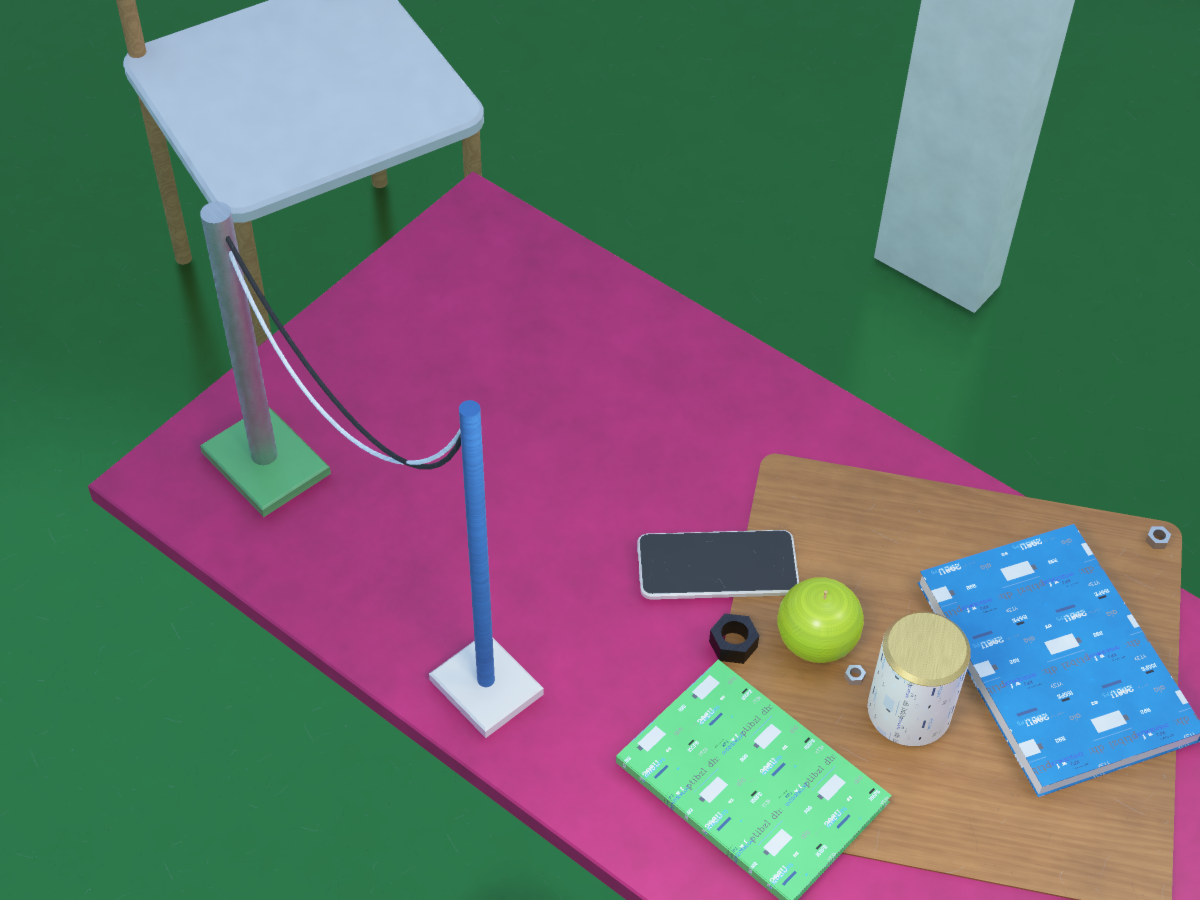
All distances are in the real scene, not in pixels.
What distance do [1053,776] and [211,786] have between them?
142.5 cm

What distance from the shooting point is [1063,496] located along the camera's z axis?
9.932 ft

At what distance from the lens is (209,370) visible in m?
3.16

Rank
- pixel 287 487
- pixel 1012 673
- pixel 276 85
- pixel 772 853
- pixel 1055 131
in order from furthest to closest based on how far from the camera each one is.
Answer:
1. pixel 1055 131
2. pixel 276 85
3. pixel 287 487
4. pixel 1012 673
5. pixel 772 853

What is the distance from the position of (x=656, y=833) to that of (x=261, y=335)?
1548 mm

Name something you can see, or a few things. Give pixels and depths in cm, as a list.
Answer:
- nut (1160, 533): 181.0 cm

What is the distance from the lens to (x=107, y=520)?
297.0cm

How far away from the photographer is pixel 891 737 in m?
1.66

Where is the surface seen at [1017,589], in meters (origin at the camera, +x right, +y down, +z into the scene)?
(0.383, 0.128, 1.750)

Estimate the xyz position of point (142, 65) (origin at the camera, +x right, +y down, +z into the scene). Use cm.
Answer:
(-70.5, -59.2, 293.7)

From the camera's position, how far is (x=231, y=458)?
1838 mm

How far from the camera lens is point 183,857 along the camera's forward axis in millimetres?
2621

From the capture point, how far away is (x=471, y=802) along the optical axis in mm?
2679

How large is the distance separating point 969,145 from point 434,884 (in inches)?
55.58

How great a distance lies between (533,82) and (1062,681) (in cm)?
219.2

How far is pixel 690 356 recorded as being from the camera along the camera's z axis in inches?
76.67

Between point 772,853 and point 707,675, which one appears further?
point 707,675

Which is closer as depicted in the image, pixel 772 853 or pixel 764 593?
pixel 772 853
